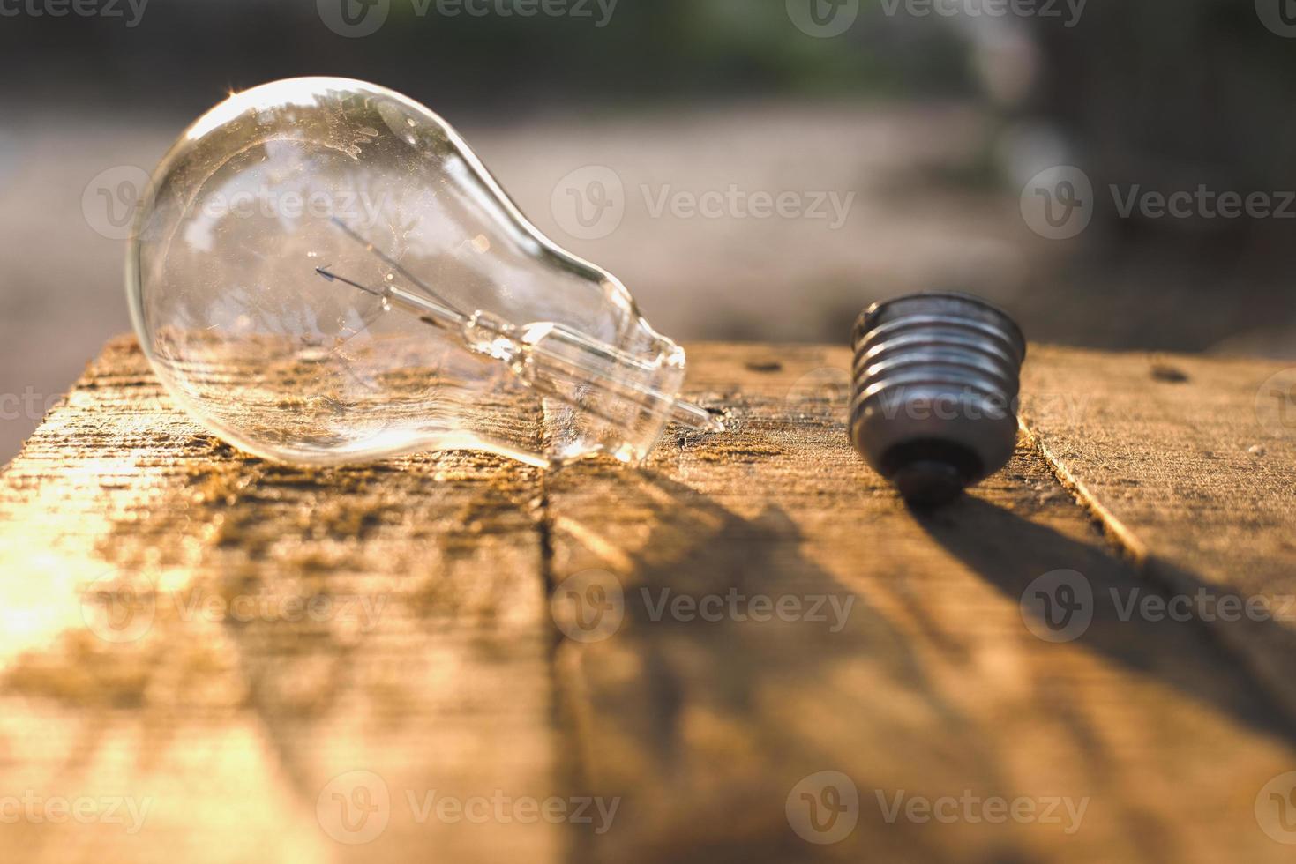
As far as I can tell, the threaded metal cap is 9.9 inches from the camera.
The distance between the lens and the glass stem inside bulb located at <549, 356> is 10.8 inches.
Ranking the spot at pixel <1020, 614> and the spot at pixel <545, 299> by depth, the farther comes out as the spot at pixel <545, 299>.
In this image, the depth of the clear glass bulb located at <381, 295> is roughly 10.6 inches.
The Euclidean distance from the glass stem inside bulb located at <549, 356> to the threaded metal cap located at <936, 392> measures 2.4 inches.
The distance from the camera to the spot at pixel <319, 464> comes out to 10.5 inches.
